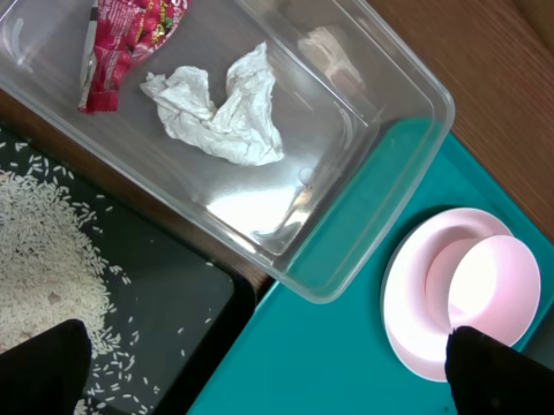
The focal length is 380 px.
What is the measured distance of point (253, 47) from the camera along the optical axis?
13.04 inches

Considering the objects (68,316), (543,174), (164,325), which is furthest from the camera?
(543,174)

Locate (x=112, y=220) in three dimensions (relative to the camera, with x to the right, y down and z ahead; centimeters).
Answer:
(-13.5, 1.1, 30.5)

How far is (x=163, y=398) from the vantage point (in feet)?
1.071

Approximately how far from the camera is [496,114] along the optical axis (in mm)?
427

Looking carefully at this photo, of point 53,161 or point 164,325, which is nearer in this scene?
point 53,161

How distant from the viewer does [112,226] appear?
1.001 ft

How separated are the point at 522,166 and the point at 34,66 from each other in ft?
1.661

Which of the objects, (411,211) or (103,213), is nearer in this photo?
(103,213)

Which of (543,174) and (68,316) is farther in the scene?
(543,174)

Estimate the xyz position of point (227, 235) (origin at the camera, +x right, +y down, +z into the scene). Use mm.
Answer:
(-43, 25, 326)

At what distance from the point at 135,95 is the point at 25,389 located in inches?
10.76

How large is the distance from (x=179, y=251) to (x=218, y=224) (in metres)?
0.041

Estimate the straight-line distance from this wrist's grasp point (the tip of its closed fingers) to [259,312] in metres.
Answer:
0.256

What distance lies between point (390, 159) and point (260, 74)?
136 millimetres

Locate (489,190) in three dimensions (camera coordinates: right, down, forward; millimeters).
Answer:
(234, -18, 414)

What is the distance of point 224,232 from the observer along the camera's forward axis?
331 mm

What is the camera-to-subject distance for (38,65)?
0.284 metres

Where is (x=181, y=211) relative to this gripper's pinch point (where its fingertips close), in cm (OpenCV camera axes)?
(-7.0, -3.1, 19.1)

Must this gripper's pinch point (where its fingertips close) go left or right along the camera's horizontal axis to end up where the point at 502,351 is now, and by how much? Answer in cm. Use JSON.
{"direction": "right", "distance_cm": 4.9}

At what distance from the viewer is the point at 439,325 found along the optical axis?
1.298 ft

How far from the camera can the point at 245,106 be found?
307 millimetres

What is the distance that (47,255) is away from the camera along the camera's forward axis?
29.0 cm

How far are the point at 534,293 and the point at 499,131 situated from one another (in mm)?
182

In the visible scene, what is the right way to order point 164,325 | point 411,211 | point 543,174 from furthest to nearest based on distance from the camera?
1. point 543,174
2. point 411,211
3. point 164,325

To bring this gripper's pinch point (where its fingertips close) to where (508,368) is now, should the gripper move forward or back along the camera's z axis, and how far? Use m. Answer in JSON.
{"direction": "back", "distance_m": 0.022}

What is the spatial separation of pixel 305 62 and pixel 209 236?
181 millimetres
